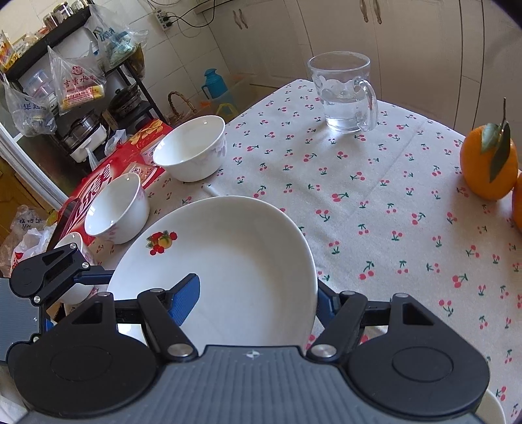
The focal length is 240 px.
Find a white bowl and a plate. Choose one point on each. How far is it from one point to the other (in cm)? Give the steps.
White bowl: pixel (187, 162), depth ≈ 27.9 cm
Plate: pixel (251, 258), depth ≈ 16.2 cm
Offset in the image plane ≈ 12.4 cm
Depth offset = 27.9 − 16.2 = 11.7 cm
Straight-line distance = √(offset in the image plane² + depth offset²) = √(12.4² + 11.7²) = 17.0 cm
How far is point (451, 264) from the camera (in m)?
0.163
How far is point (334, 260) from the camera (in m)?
0.207
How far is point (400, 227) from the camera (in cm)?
20.2
